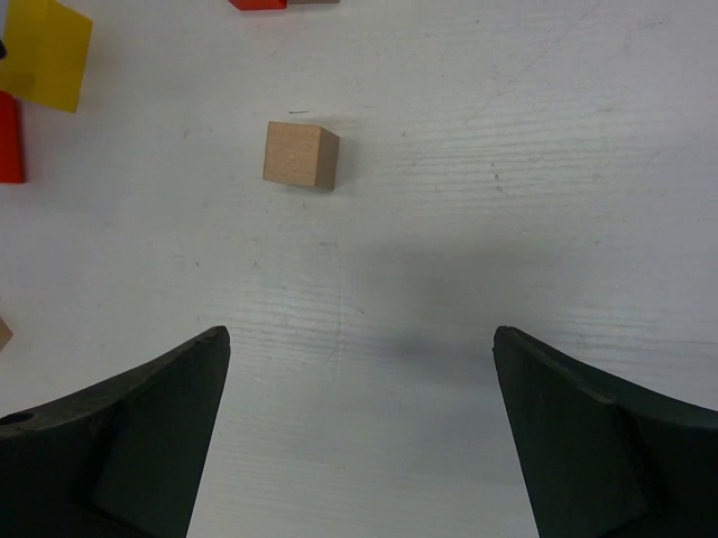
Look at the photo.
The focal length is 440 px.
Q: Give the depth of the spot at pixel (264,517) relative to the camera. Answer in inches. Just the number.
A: 9.3
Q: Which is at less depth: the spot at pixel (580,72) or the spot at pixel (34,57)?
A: spot at pixel (580,72)
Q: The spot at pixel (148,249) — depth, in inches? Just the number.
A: 9.3
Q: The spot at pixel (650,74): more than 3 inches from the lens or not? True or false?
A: true
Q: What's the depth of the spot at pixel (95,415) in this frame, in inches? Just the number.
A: 3.0
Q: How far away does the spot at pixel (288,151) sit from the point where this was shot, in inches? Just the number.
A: 7.2
